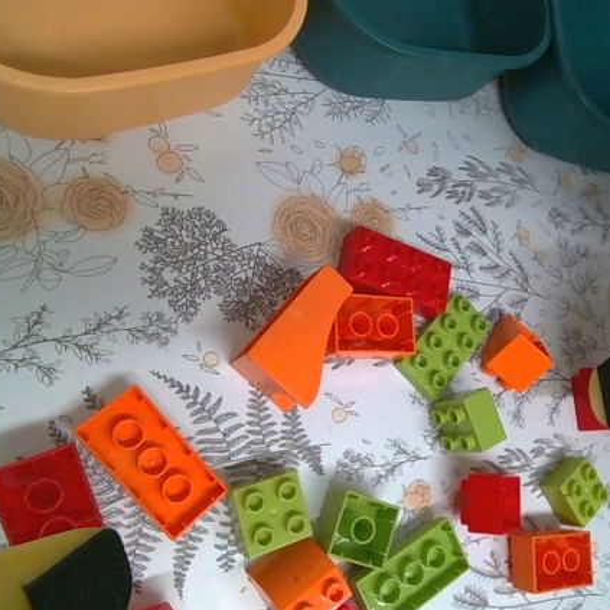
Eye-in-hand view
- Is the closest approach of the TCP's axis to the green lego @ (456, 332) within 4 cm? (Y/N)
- N
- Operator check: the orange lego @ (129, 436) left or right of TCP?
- Left
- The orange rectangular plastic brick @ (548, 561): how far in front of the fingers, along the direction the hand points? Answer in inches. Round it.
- 7 in
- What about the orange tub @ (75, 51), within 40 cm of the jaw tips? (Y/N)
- Y
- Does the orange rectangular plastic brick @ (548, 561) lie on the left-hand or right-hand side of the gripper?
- Right
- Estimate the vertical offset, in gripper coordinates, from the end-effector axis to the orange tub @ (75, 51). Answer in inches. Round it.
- Up: 3 in
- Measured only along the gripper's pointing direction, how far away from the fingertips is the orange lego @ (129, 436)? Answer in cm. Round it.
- 13 cm
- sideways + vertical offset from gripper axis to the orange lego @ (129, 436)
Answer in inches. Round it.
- Left: 4 in and down: 3 in
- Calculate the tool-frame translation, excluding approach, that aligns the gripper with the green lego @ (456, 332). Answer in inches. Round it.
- Right: 2 in and down: 3 in
